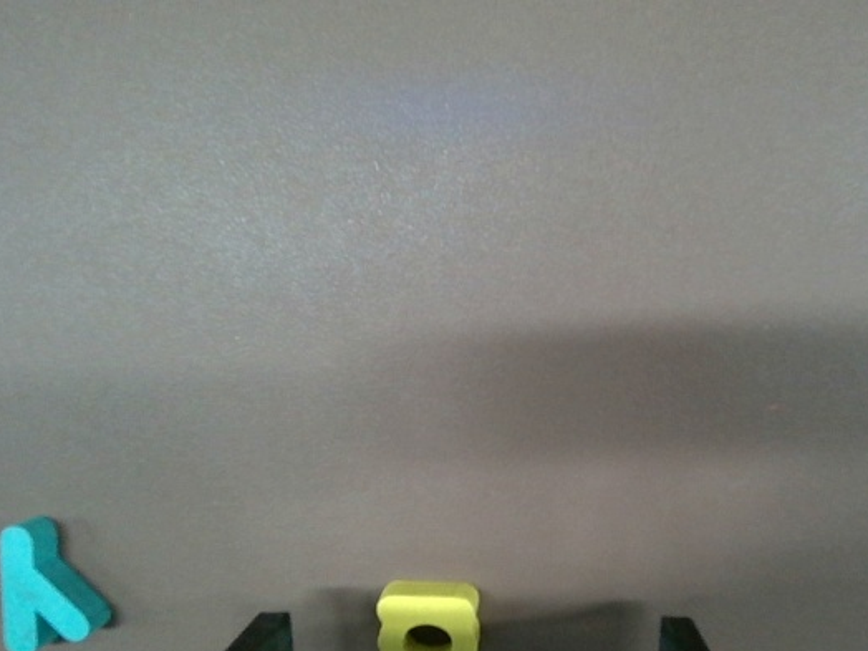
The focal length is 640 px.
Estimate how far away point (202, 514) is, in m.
0.160
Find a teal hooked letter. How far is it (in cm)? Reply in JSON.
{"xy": [50, 603], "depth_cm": 15.8}
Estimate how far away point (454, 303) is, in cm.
14.8
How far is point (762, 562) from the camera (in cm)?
15.5
